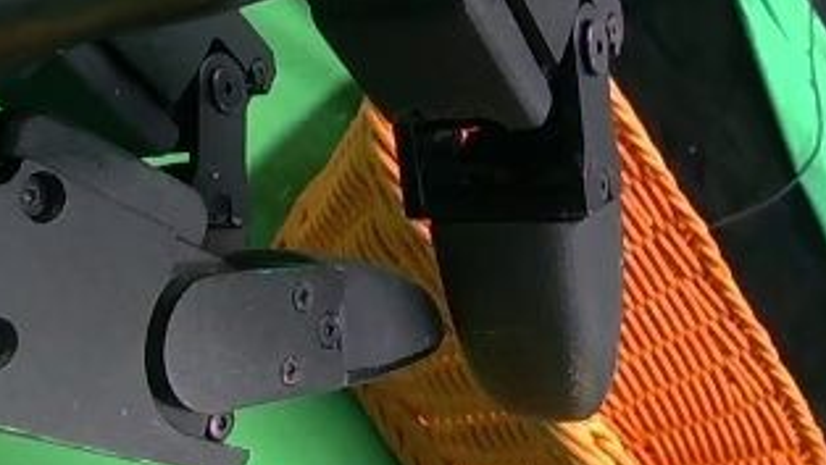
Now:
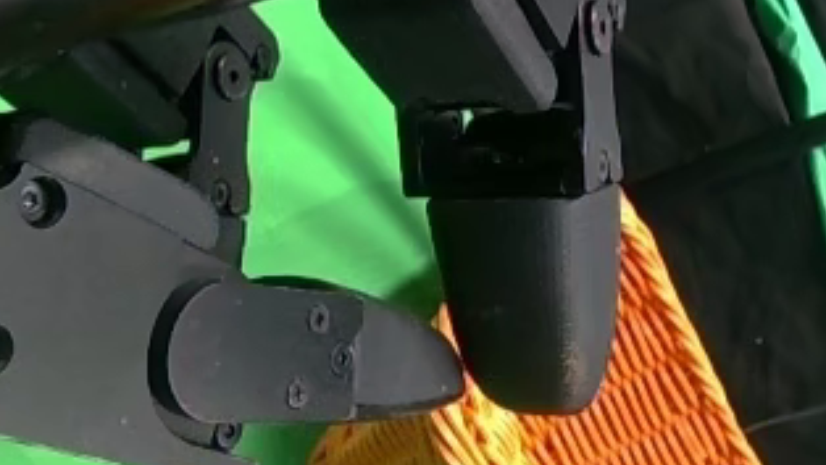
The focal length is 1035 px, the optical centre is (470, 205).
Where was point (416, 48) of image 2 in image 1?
on the gripper
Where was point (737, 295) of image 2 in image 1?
[667, 108]
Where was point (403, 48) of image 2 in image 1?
on the gripper
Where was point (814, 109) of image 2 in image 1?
out of view
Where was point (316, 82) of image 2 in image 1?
out of view
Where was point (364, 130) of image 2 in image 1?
out of view
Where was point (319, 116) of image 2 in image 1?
out of view
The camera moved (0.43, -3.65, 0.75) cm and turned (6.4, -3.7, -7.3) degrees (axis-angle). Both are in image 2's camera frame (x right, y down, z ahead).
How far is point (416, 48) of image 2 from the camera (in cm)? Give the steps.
Same point in image 1: it moves with the camera, so can't triangulate
Depth ~ 12.0 cm
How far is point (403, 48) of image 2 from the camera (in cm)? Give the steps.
Same point in image 1: it moves with the camera, so can't triangulate
Depth ~ 12.1 cm
